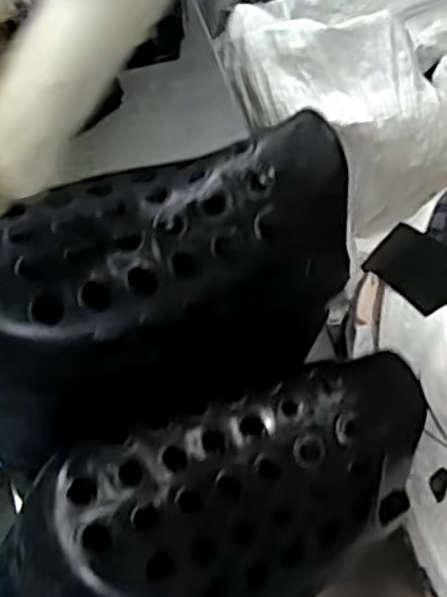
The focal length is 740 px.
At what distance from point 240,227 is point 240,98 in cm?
59.2

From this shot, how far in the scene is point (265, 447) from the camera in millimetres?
261

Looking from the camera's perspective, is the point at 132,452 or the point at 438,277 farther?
the point at 438,277

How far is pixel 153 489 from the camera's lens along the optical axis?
0.245m

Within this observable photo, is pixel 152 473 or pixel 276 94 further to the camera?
pixel 276 94

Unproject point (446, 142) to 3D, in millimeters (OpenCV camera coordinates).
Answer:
(233, -162, 786)

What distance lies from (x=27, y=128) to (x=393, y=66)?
667mm

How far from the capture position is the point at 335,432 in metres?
0.266

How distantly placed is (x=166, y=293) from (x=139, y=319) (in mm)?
13

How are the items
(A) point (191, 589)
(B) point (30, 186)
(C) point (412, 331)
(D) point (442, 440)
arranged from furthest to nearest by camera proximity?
(C) point (412, 331) > (D) point (442, 440) > (A) point (191, 589) > (B) point (30, 186)

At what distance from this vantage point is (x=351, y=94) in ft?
2.504

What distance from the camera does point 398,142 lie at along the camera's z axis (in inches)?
30.20

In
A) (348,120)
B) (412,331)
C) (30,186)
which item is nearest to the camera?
(30,186)

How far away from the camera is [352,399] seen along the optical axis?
0.269 m

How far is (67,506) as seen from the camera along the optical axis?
232 millimetres

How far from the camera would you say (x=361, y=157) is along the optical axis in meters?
0.776

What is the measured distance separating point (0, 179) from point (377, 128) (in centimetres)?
63.0

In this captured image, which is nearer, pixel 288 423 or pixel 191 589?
pixel 191 589

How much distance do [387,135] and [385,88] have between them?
4.9 cm

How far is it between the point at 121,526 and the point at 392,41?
669 mm

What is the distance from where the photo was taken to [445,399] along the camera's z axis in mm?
332

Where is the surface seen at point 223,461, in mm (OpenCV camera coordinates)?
(0, 57, 257)

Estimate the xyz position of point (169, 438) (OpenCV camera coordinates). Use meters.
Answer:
(-0.019, 0.049, 0.257)
